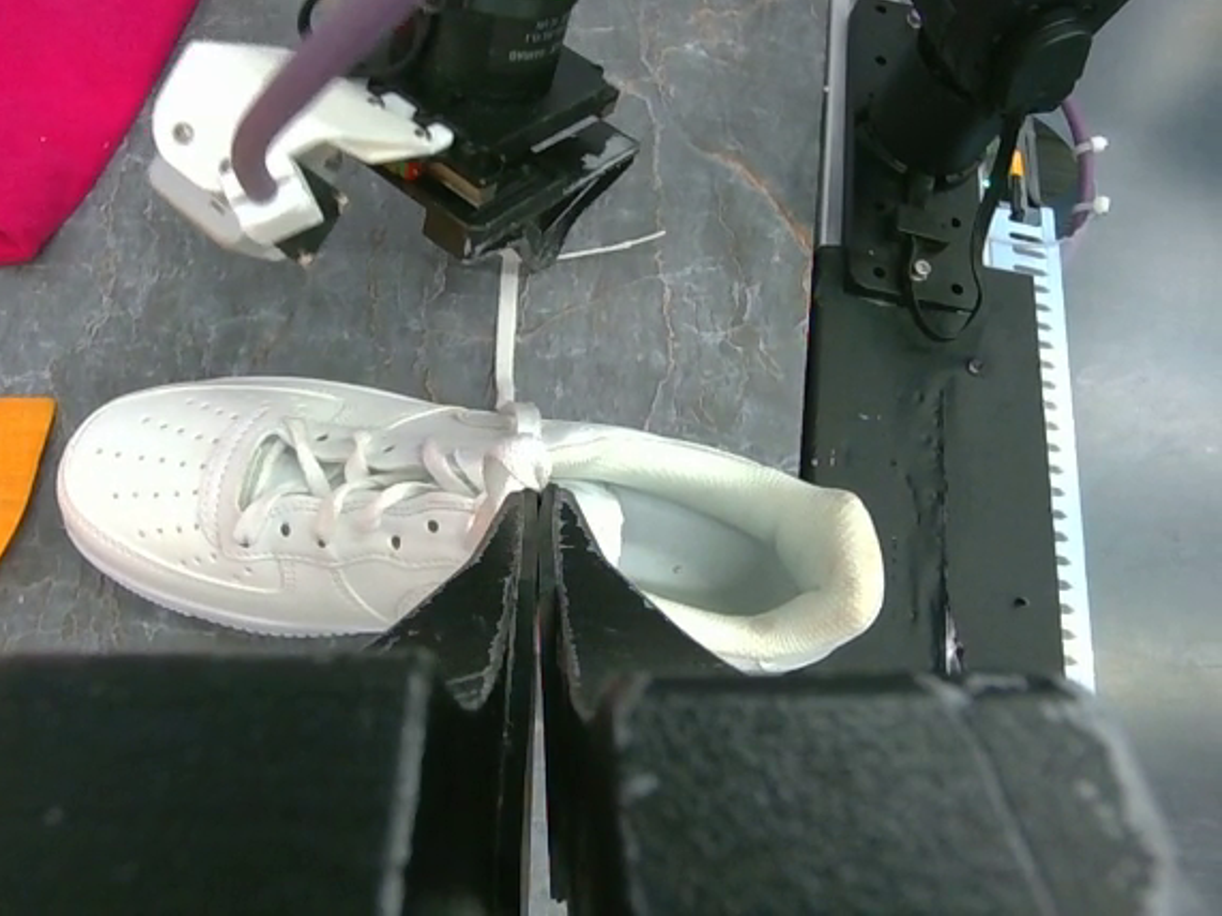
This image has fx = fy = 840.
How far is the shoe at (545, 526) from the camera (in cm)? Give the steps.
True size ≈ 26.8 cm
Opposite edges: (57, 488), (879, 552)
Size in the image = √((879 - 57)² + (552 - 488)²) = 824 px
Depth = focal length × true size / size in the image = 840 × 26.8 / 824 = 27.3 cm
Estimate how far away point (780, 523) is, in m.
0.268
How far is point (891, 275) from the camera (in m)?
0.411
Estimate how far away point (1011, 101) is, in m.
0.349
